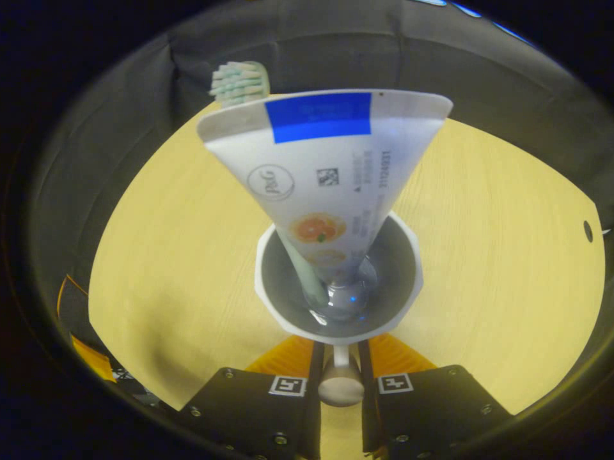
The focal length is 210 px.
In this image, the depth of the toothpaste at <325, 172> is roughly 42 millimetres.
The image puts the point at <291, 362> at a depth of 86 millimetres.
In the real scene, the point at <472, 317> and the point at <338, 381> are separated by 167 millimetres, point to point.
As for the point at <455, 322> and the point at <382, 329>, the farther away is the point at <455, 322>.
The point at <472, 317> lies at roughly 135 millimetres from the camera.
